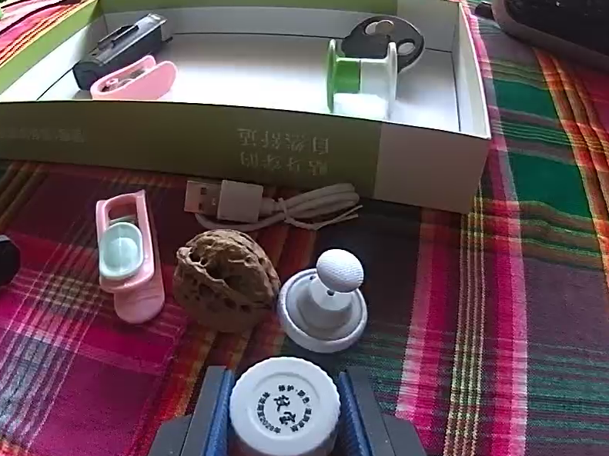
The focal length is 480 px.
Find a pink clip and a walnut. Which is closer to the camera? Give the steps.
Pink clip: pixel (145, 81), depth ~ 21.8 cm
Walnut: pixel (226, 282), depth ~ 12.8 cm
Depths: 12.8 < 21.8
Closer: walnut
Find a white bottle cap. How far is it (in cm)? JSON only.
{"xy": [286, 404], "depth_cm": 10.9}
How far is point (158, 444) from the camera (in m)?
0.089
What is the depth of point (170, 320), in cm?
14.6
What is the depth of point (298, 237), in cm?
16.6
